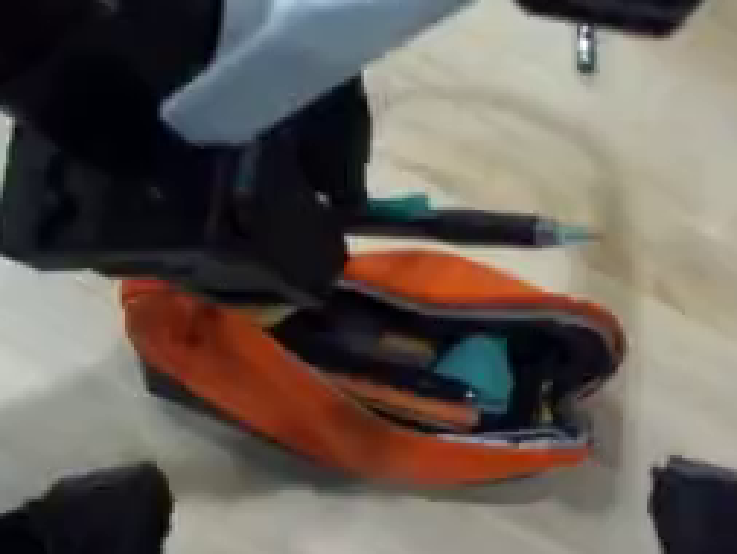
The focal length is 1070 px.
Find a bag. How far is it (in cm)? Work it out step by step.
Pixel: (420, 383)
Edge pixels: (144, 368), (616, 368)
Span in the image = 616 - 144 = 472 px
Physical span ≈ 21.9 cm
Distance = focal length × physical span / span in the image = 1070 × 21.9 / 472 = 49.6 cm
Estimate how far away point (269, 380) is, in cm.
47.7
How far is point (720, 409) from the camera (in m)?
0.537
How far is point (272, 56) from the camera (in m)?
0.196
